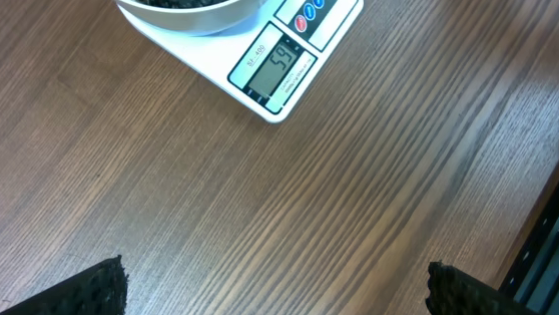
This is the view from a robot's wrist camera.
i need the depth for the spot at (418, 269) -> 0.296 metres
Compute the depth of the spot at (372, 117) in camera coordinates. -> 0.308 metres
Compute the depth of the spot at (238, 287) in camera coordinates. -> 0.286 metres
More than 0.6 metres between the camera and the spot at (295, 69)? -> No
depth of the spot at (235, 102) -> 0.303 metres
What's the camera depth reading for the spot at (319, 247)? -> 0.293 metres
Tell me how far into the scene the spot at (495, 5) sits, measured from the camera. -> 0.328 metres
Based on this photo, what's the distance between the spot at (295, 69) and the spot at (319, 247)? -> 0.161 metres
